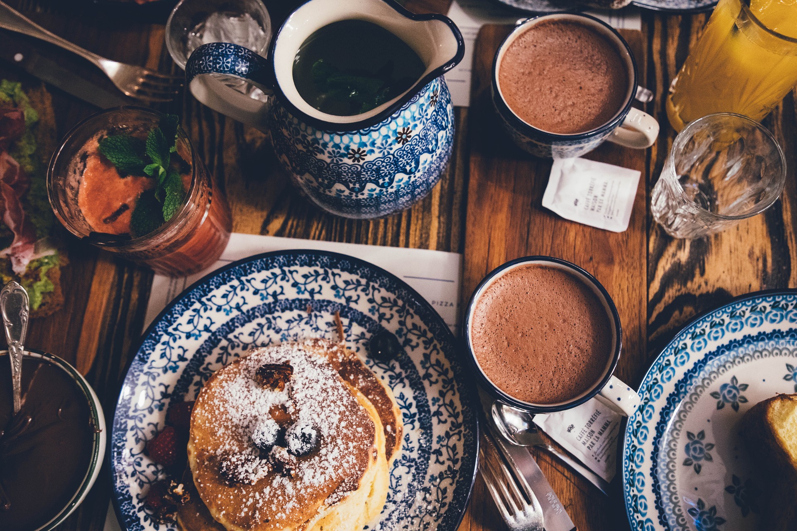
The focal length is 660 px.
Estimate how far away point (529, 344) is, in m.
0.406
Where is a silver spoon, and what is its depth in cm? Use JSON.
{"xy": [532, 437], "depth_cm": 42.4}
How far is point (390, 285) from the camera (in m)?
0.437
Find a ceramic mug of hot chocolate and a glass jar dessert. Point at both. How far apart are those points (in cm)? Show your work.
Ceramic mug of hot chocolate: at (545, 337), depth ≈ 40.6 cm
Glass jar dessert: at (139, 191), depth ≈ 41.1 cm
Difference in the image plane ≈ 26.9 cm
Depth difference = 41.1 − 40.6 = 0.5 cm
Distance = √(difference in the image plane² + depth difference²) = √(26.9² + 0.5²) = 26.9 cm
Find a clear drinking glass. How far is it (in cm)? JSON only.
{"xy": [174, 234], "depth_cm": 40.7}
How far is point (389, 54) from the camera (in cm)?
36.9
